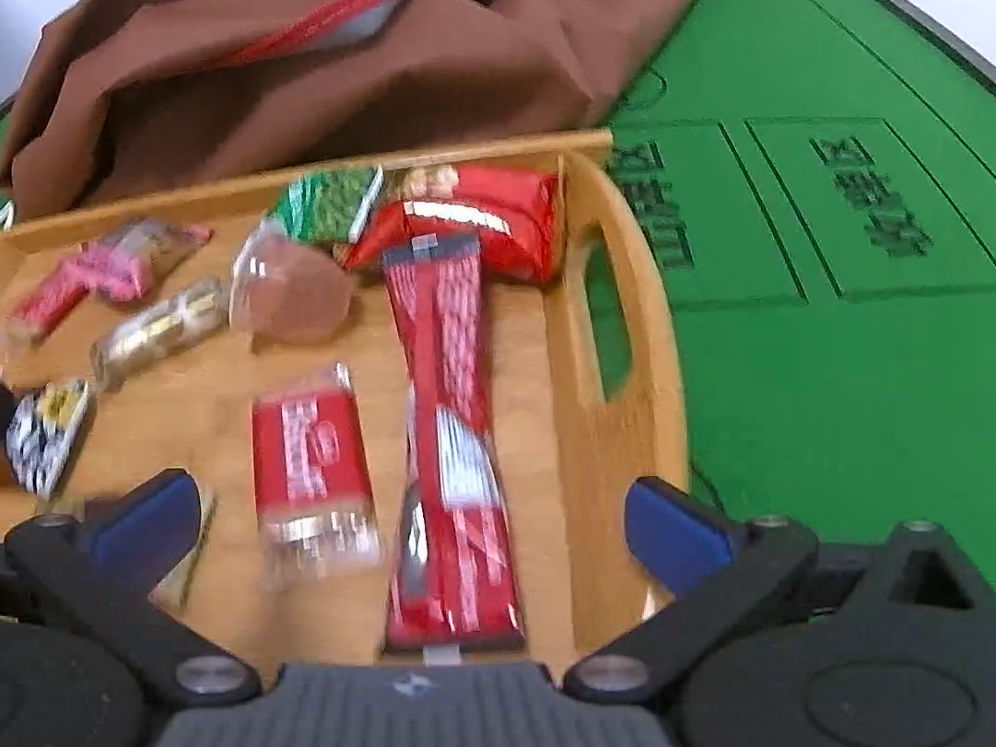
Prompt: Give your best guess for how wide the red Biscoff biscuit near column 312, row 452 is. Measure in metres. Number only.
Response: 0.036

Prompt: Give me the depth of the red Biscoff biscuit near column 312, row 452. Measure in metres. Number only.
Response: 0.212

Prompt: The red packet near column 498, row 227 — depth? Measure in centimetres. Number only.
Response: 25.2

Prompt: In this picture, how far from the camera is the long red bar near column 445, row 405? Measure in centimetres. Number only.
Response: 20.0

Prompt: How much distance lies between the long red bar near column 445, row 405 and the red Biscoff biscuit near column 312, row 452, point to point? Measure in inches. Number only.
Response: 1.8

